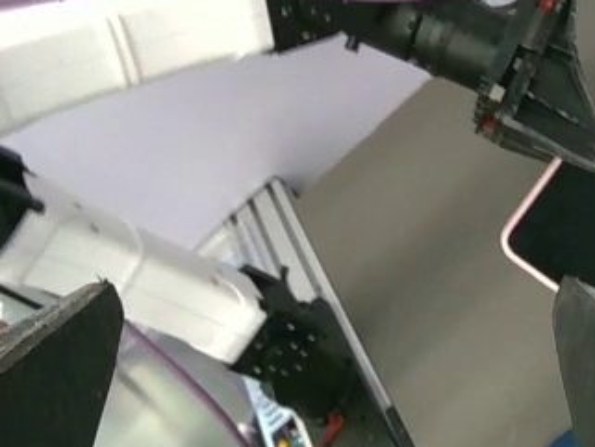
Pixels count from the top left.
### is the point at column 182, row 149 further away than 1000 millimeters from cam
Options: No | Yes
No

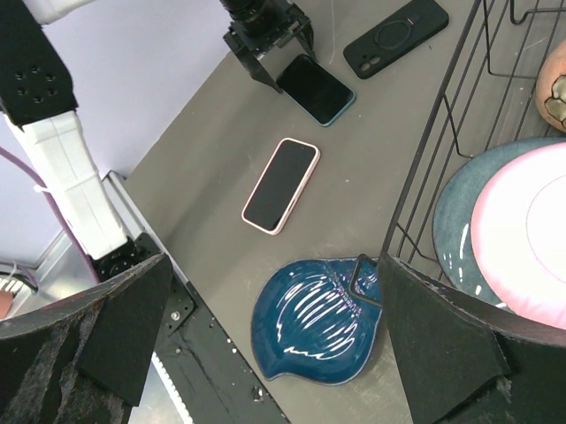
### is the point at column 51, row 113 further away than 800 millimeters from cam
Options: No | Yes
No

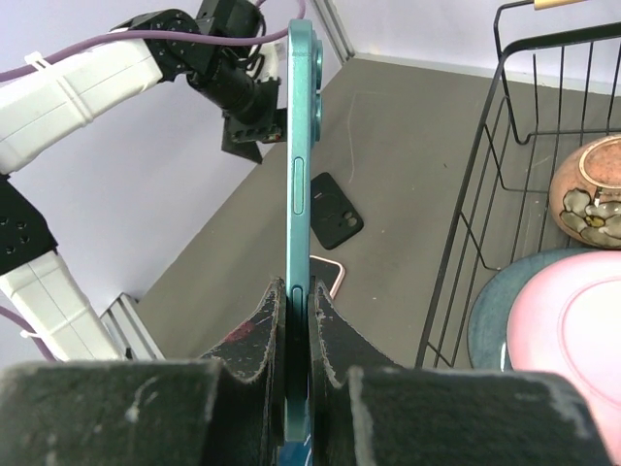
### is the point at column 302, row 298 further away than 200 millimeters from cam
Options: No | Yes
No

